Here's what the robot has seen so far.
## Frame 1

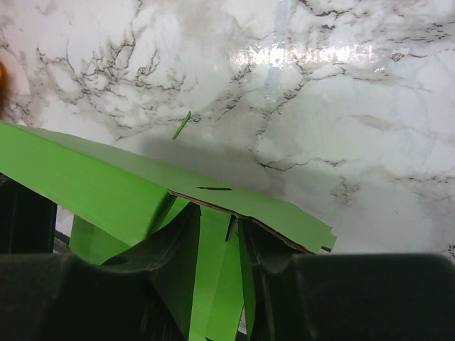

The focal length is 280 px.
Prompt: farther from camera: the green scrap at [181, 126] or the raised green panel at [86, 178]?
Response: green scrap

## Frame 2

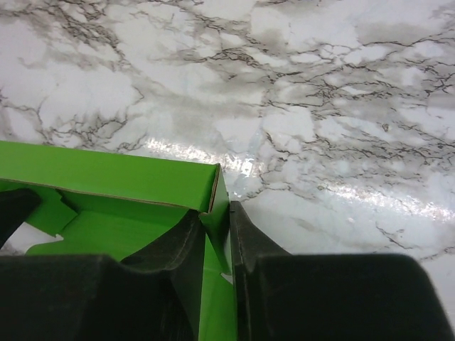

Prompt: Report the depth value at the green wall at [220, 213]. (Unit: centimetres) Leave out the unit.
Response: 12.7

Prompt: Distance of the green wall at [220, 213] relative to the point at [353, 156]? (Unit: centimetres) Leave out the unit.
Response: 14.2

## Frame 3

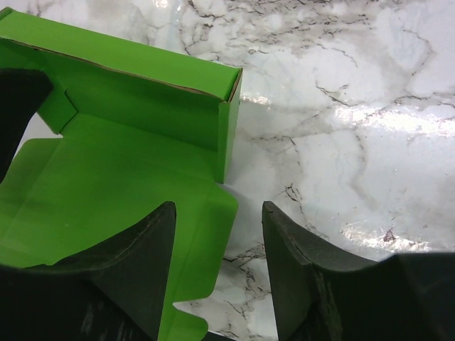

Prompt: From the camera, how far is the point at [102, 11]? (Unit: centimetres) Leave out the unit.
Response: 21.4

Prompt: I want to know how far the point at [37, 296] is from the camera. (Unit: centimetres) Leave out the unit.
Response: 4.7

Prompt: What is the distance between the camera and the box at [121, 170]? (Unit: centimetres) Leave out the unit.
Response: 18.6

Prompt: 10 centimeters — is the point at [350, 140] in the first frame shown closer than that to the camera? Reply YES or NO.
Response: NO

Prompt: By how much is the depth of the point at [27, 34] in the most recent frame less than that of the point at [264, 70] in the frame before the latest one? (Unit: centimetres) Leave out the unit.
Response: 10.4

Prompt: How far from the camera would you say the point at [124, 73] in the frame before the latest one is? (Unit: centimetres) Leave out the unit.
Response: 26.1

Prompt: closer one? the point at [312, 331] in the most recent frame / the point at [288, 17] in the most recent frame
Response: point at [312, 331] in the most recent frame

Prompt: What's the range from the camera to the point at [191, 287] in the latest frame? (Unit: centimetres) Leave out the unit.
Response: 16.1

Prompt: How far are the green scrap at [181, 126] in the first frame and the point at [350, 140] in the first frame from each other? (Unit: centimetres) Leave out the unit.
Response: 11.9

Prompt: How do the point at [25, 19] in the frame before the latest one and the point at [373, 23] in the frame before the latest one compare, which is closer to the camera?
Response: point at [373, 23] in the frame before the latest one

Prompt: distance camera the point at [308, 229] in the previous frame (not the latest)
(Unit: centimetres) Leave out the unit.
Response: 21.9

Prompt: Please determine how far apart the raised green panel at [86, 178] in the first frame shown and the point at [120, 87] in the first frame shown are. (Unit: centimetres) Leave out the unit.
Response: 15.0

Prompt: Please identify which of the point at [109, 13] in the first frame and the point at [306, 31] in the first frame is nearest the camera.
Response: point at [306, 31] in the first frame

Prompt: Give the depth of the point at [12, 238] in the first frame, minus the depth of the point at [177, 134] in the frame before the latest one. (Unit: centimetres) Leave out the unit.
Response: -7.9

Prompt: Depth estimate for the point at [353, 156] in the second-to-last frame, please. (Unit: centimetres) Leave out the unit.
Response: 22.0

